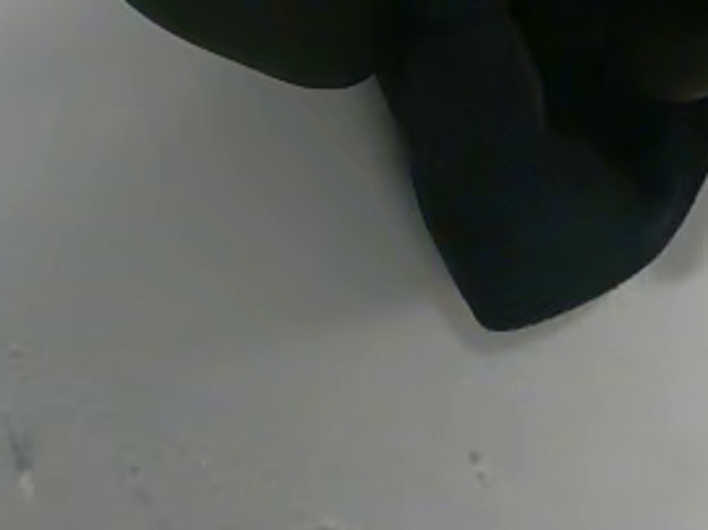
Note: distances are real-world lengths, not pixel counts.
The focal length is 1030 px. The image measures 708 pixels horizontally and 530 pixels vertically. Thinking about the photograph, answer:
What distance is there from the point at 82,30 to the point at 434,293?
5.0 cm

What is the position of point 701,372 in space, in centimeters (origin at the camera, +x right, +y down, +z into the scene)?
(4.4, 1.4, 12.8)

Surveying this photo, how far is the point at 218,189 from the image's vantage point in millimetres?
118

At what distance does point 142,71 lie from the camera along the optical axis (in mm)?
119

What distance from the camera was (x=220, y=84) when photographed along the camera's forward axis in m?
0.12

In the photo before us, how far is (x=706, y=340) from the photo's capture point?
0.425 feet

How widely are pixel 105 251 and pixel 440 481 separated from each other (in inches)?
1.70

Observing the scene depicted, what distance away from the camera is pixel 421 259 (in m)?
0.12

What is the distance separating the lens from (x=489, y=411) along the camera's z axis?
0.391 feet

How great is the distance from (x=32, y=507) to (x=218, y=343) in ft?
0.07

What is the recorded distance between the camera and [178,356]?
112mm

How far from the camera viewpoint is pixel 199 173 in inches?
4.64

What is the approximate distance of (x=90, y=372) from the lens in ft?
0.36

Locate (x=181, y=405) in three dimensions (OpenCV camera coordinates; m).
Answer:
(-0.017, 0.014, 0.111)

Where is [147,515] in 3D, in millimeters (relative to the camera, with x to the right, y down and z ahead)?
(-19, 24, 108)

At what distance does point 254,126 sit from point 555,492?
0.177 ft
